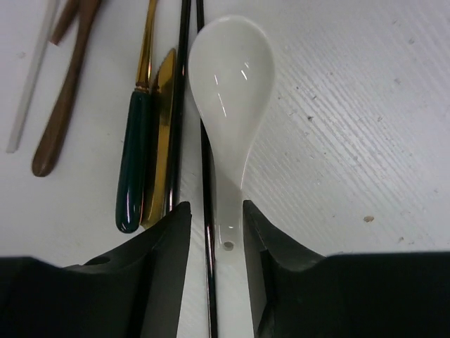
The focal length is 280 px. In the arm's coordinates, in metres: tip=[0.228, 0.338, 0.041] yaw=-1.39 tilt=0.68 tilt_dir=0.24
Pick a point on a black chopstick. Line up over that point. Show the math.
Black chopstick: pixel (207, 211)
Where the gripper would land: (218, 198)
Gap right in the picture ≈ -0.007 m
Gap up in the picture ≈ -0.009 m
Picture right, in the arm's axes = (cos(yaw), sin(yaw)) = (cos(-1.39), sin(-1.39)) = (0.180, -0.984)
Picture up, in the arm's axes = (-sin(yaw), cos(yaw)) = (0.984, 0.180)
Move = gap right × picture right + gap up × picture up = -0.007 × (0.180, -0.984) + (-0.009) × (0.984, 0.180) = (-0.010, 0.005) m
New position = tip + move = (0.228, 0.338) + (-0.010, 0.005) = (0.218, 0.343) m
Length of the move = √((-0.010)² + 0.005²) = 0.011 m
Lined up before the move (within 0.02 m)? 0.011 < 0.02, so yes
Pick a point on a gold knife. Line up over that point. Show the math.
Gold knife: pixel (159, 141)
Where the gripper would land: (218, 198)
Gap right in the picture ≈ -0.032 m
Gap up in the picture ≈ 0.034 m
Picture right, in the arm's axes = (cos(yaw), sin(yaw)) = (cos(-1.39), sin(-1.39)) = (0.180, -0.984)
Picture up, in the arm's axes = (-sin(yaw), cos(yaw)) = (0.984, 0.180)
Move = gap right × picture right + gap up × picture up = -0.032 × (0.180, -0.984) + 0.034 × (0.984, 0.180) = (0.028, 0.038) m
New position = tip + move = (0.228, 0.338) + (0.028, 0.038) = (0.256, 0.376) m
Length of the move = √(0.028² + 0.038²) = 0.047 m
Lined up before the move (within 0.02 m)? 0.047 ≥ 0.02, so no
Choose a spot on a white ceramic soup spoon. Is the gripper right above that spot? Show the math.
White ceramic soup spoon: pixel (228, 84)
Where the gripper would land: (218, 198)
Gap right in the picture ≈ 0.007 m
Gap up in the picture ≈ 0.064 m
Picture right, in the arm's axes = (cos(yaw), sin(yaw)) = (cos(-1.39), sin(-1.39)) = (0.180, -0.984)
Picture up, in the arm's axes = (-sin(yaw), cos(yaw)) = (0.984, 0.180)
Move = gap right × picture right + gap up × picture up = 0.007 × (0.180, -0.984) + 0.064 × (0.984, 0.180) = (0.064, 0.005) m
New position = tip + move = (0.228, 0.338) + (0.064, 0.005) = (0.292, 0.343) m
Length of the move = √(0.064² + 0.005²) = 0.064 m
Lined up (within 0.02 m)? 0.064 ≥ 0.02, so no
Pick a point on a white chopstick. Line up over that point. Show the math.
White chopstick: pixel (31, 77)
Where the gripper would land: (218, 198)
Gap right in the picture ≈ -0.104 m
Gap up in the picture ≈ 0.071 m
Picture right, in the arm's axes = (cos(yaw), sin(yaw)) = (cos(-1.39), sin(-1.39)) = (0.180, -0.984)
Picture up, in the arm's axes = (-sin(yaw), cos(yaw)) = (0.984, 0.180)
Move = gap right × picture right + gap up × picture up = -0.104 × (0.180, -0.984) + 0.071 × (0.984, 0.180) = (0.051, 0.115) m
New position = tip + move = (0.228, 0.338) + (0.051, 0.115) = (0.279, 0.453) m
Length of the move = √(0.051² + 0.115²) = 0.126 m
Lined up before the move (within 0.02 m)? 0.126 ≥ 0.02, so no
